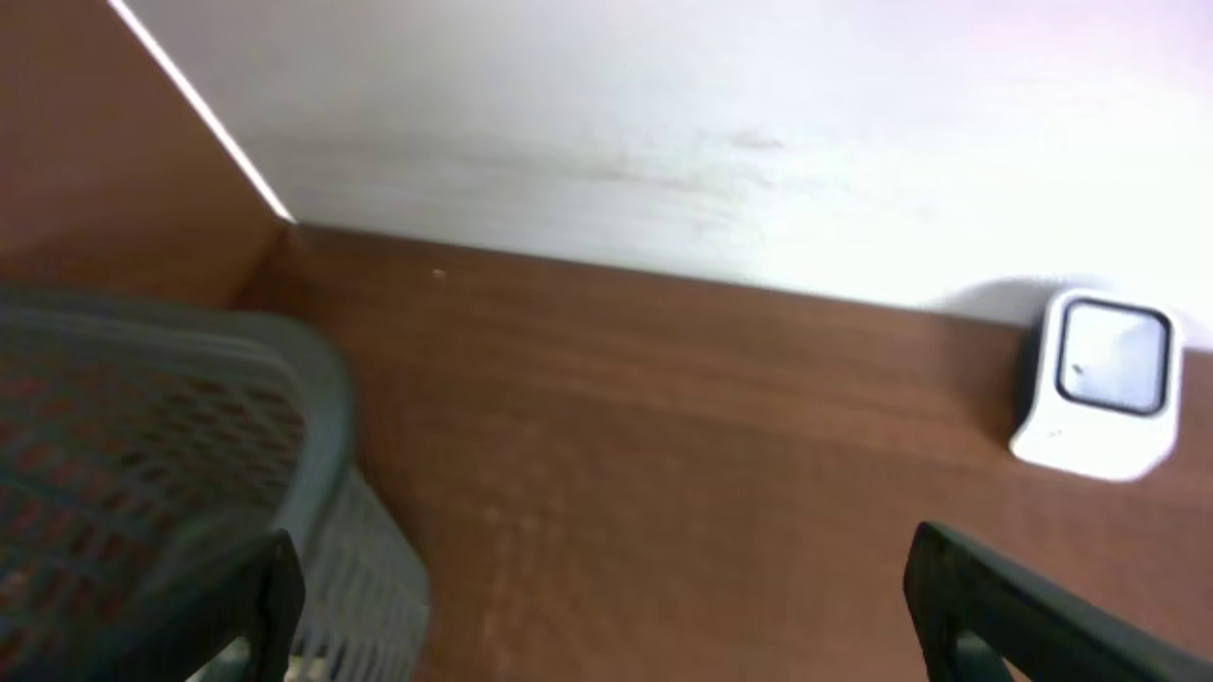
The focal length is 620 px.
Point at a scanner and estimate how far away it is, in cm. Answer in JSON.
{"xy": [1096, 379], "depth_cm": 45.8}
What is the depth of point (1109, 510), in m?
0.47
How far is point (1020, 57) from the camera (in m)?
0.38
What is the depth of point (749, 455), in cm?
52.2
